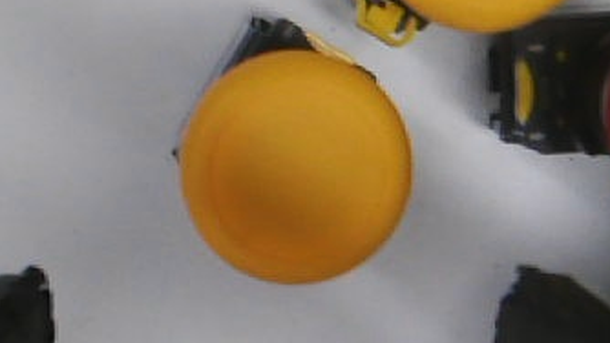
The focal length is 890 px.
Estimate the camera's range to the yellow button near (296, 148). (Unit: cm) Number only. 14.4
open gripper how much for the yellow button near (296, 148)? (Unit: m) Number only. 0.037
